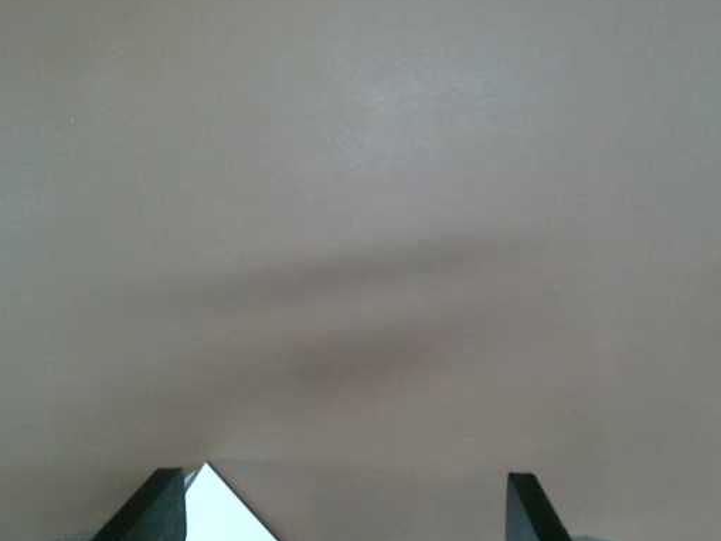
point (274, 38) observed depth (cm) = 46
point (111, 376)–point (19, 77) distance (cm) = 27
point (111, 376) depth (from camera) (cm) = 52
true distance point (242, 439) to point (360, 54) (cm) = 37
distance from camera to point (19, 77) (cm) = 48
Euclidean distance point (625, 190) to point (412, 349) (cm) = 24
